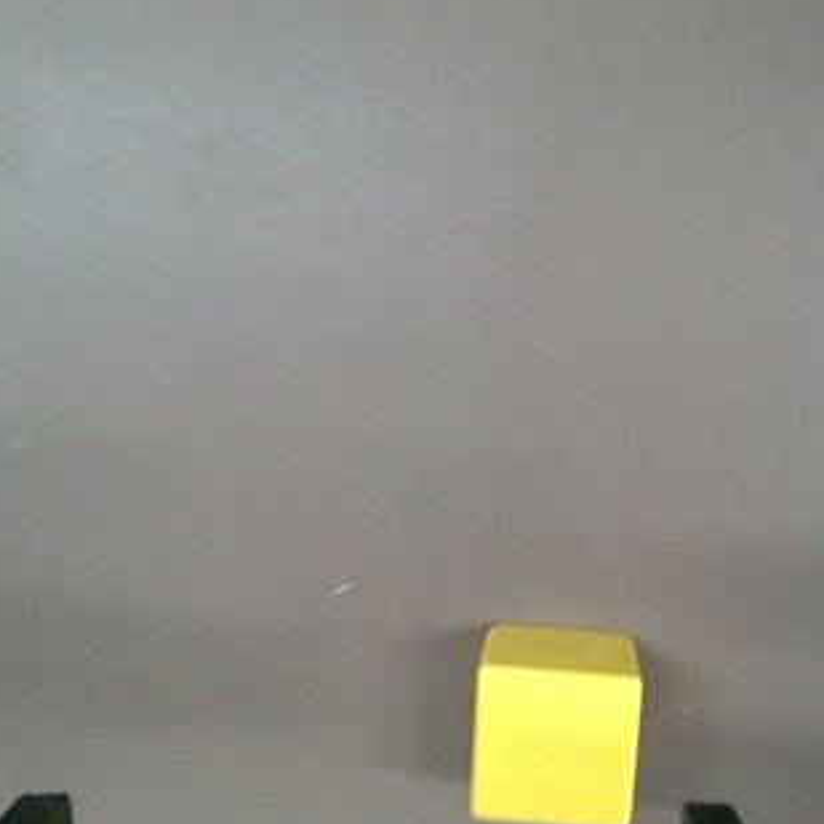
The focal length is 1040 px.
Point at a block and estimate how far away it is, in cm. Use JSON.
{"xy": [558, 729], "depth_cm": 31.5}
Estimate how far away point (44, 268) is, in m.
0.364
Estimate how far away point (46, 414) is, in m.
0.371
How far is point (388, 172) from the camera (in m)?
0.346
